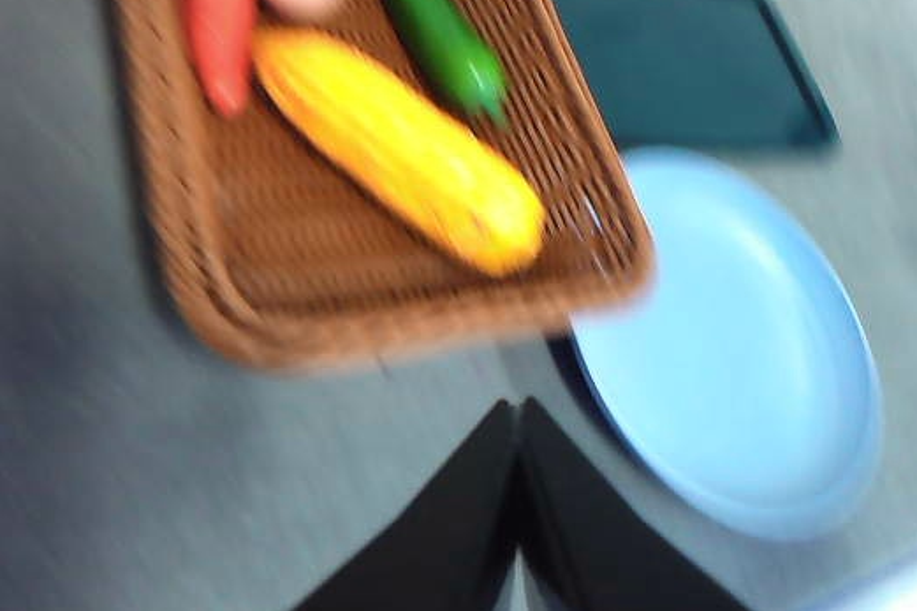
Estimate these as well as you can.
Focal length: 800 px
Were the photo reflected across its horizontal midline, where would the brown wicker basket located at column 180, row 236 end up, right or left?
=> left
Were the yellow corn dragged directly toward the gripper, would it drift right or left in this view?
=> right
